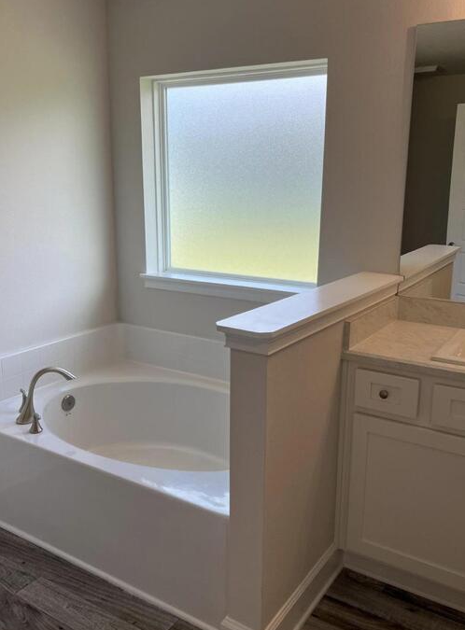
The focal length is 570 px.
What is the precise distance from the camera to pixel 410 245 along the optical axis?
7.58 ft

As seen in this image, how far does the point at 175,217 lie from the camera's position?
316 cm

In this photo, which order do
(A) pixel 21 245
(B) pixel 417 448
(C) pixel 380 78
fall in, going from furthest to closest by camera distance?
(A) pixel 21 245 > (C) pixel 380 78 > (B) pixel 417 448

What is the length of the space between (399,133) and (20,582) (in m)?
2.20

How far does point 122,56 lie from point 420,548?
262cm

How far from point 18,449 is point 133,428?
0.77 meters

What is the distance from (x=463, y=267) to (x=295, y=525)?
3.91 ft

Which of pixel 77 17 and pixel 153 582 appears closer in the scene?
pixel 153 582

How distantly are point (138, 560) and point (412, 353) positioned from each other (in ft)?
3.85

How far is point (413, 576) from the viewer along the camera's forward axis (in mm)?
2021

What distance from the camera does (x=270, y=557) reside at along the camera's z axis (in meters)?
1.65

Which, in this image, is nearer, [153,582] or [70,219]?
[153,582]

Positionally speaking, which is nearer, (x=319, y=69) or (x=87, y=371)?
(x=319, y=69)

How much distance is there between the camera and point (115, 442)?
2949 mm

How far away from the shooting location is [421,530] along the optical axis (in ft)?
6.24

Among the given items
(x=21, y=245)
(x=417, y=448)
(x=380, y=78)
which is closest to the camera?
(x=417, y=448)

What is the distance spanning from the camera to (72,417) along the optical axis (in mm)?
2801

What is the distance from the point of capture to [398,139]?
2.23m

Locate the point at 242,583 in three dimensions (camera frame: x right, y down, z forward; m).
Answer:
(0.03, 0.78, 1.67)

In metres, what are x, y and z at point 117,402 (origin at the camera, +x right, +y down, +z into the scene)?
(-0.60, 0.45, 2.97)

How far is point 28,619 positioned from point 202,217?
6.52 feet

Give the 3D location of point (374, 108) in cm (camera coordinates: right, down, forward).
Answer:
(57, -83, 226)

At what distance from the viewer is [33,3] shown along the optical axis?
2.55 m
